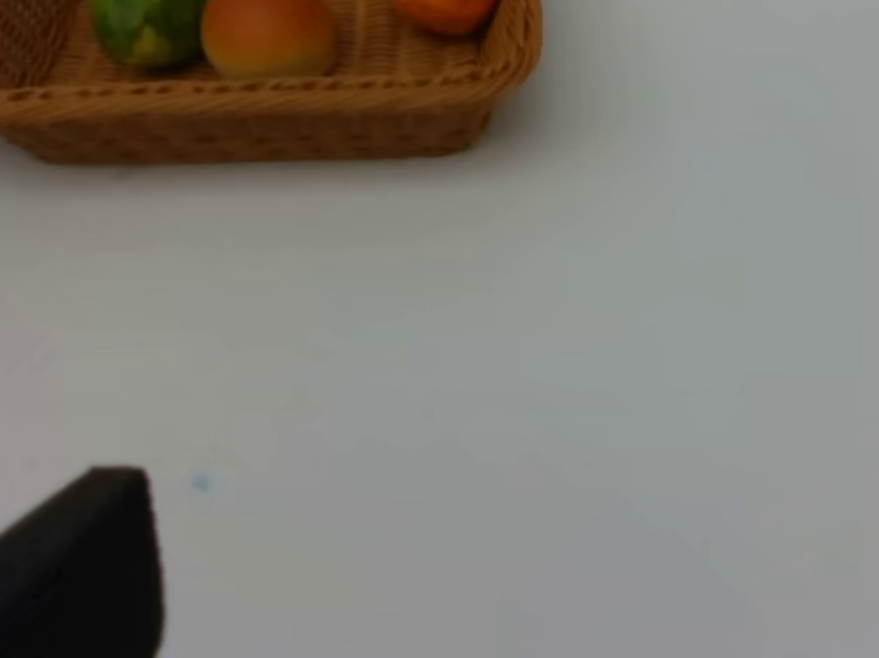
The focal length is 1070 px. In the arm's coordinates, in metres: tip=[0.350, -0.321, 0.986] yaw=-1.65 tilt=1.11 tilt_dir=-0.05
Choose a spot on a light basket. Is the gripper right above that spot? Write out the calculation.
Light basket: pixel (253, 125)
Spot straight below the gripper: below the picture
Error right in the picture ≈ -0.141 m
Error up in the picture ≈ 0.323 m
Picture right, in the arm's axes = (cos(yaw), sin(yaw)) = (cos(-1.65), sin(-1.65)) = (-0.079, -0.997)
Picture up, in the arm's axes = (-sin(yaw), cos(yaw)) = (0.997, -0.079)
Move = error right * picture right + error up * picture up = -0.141 * (-0.079, -0.997) + 0.323 * (0.997, -0.079) = (0.333, 0.115) m
Target = tip + move = (0.350, -0.321) + (0.333, 0.115) = (0.683, -0.206) m
Length of the move = sqrt(0.333^2 + 0.115^2) = 0.352 m
Lined up (within 0.02 m)? 0.352 >= 0.02, so no
